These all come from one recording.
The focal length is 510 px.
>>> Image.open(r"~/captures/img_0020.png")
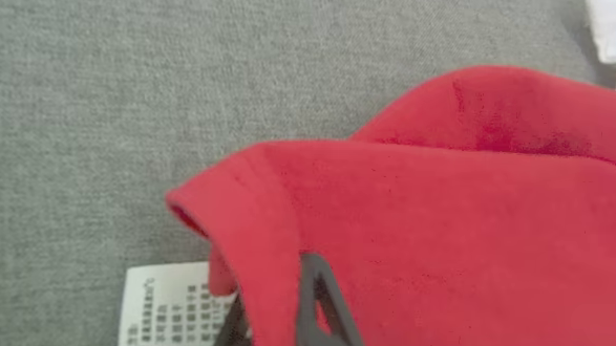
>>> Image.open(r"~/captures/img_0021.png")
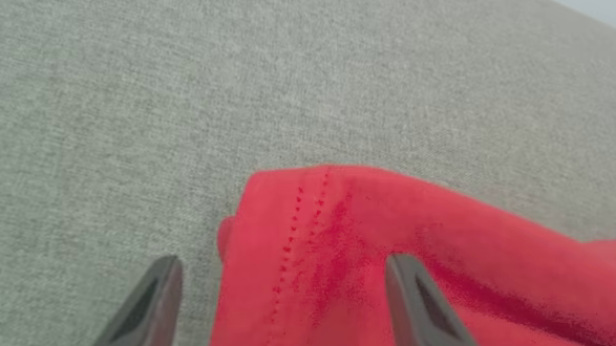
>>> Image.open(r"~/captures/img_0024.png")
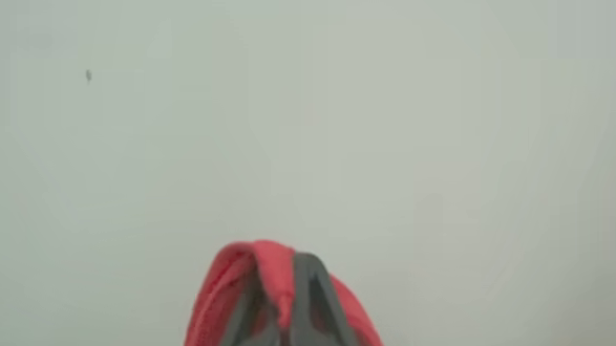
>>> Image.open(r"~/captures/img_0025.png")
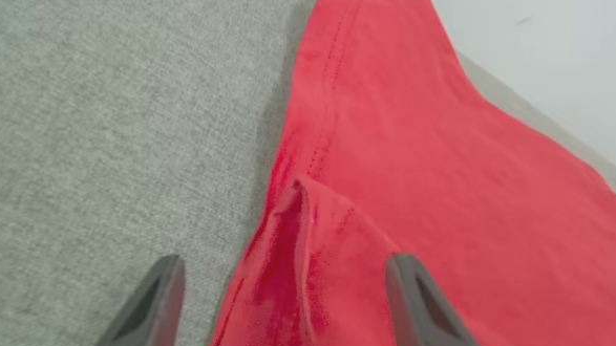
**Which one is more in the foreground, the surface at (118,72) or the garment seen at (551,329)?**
The surface at (118,72)

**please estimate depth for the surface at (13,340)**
10.2 cm

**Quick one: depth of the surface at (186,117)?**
16.3 cm

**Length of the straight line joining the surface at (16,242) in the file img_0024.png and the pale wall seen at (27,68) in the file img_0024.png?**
13.7 cm

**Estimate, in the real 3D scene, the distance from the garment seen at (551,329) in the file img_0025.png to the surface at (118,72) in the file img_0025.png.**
19.0 cm

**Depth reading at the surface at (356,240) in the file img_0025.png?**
15.4 cm

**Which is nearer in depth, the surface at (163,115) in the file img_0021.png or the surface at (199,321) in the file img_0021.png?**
The surface at (199,321) in the file img_0021.png

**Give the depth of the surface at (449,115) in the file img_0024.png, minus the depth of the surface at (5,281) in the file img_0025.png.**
42.1 cm

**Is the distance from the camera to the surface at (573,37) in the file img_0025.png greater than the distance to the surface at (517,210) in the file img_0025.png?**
Yes

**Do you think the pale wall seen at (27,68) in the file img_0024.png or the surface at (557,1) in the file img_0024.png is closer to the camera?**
The pale wall seen at (27,68) in the file img_0024.png

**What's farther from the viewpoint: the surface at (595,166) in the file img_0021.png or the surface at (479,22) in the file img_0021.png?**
The surface at (479,22) in the file img_0021.png

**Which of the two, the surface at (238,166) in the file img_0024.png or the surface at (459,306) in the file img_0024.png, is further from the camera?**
The surface at (459,306) in the file img_0024.png

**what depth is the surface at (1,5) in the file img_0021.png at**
17.0 cm

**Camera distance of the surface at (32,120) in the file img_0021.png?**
14.8 cm

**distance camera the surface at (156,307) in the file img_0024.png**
45.8 cm

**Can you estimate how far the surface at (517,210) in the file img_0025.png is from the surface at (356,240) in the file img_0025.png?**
12.5 cm

